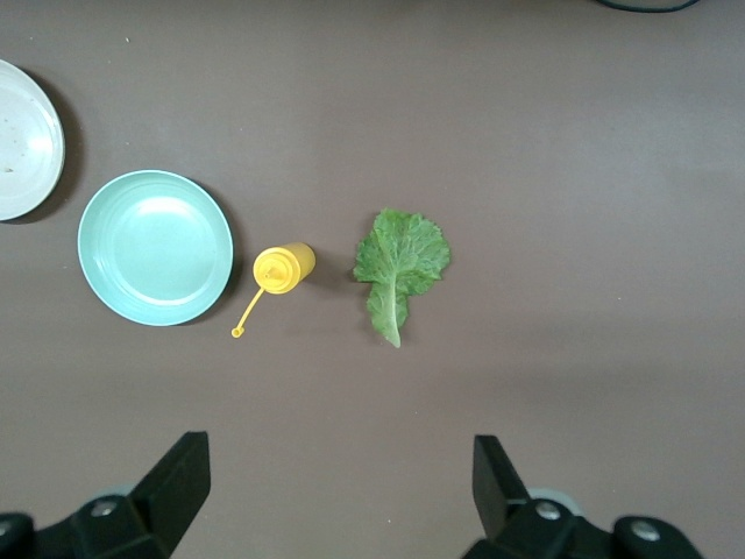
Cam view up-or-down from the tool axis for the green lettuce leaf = up
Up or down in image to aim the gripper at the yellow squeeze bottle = up
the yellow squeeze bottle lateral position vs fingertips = left 8 cm
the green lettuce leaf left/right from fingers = right 5 cm
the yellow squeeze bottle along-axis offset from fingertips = 29 cm
